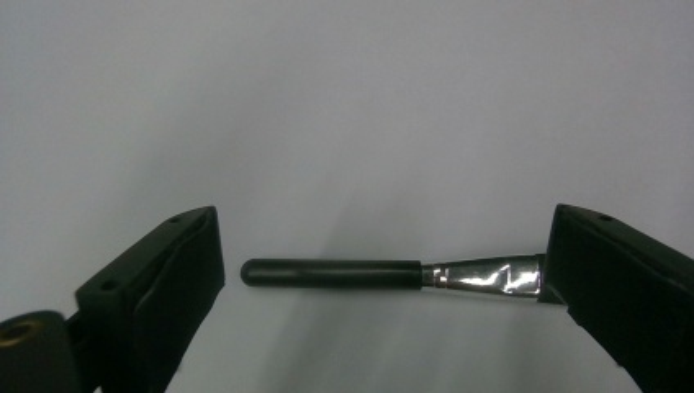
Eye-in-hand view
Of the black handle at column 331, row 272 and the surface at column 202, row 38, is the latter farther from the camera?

Yep.

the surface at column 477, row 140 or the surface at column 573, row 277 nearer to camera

The surface at column 573, row 277.

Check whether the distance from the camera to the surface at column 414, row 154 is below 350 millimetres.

Yep.

